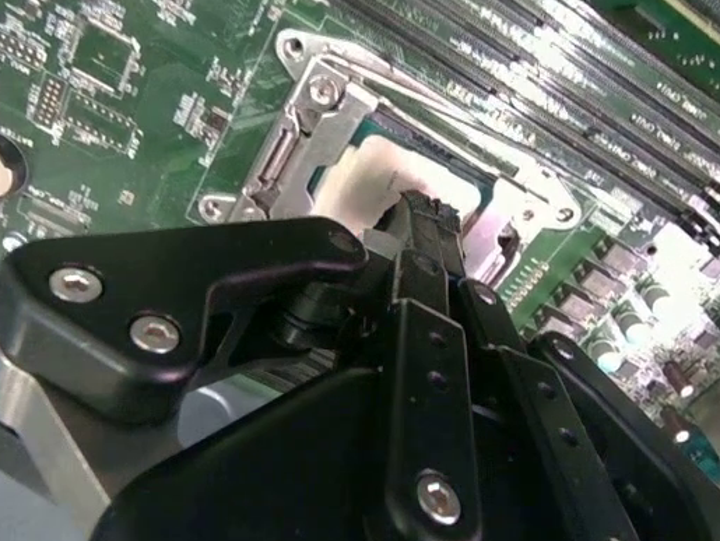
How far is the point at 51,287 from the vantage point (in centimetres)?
6.8

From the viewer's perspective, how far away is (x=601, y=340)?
0.626 feet

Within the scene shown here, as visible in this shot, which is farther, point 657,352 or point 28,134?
point 657,352

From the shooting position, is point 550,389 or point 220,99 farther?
point 220,99

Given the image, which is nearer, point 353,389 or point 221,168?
point 353,389

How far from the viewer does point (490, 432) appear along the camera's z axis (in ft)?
0.289

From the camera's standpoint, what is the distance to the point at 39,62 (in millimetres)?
157

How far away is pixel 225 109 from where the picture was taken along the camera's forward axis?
0.160 m

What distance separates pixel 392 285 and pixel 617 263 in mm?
94

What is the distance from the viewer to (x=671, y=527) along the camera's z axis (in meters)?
0.086

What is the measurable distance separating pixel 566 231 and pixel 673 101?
47mm

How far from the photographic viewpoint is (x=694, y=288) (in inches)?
7.05

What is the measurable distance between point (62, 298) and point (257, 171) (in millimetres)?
100

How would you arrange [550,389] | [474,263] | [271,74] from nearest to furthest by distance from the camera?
1. [550,389]
2. [271,74]
3. [474,263]

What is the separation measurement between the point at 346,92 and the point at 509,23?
0.047 metres

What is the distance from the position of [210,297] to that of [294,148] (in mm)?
86

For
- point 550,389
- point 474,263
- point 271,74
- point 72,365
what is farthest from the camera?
point 474,263

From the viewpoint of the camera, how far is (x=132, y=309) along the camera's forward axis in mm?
72

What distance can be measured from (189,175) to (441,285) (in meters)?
0.093

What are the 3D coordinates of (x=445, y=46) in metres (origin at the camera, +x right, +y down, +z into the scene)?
(0.023, -0.060, 0.146)

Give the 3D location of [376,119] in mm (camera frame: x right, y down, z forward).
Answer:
(5, -42, 154)

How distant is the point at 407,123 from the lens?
155 millimetres

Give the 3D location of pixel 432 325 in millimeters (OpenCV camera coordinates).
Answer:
(13, 9, 95)
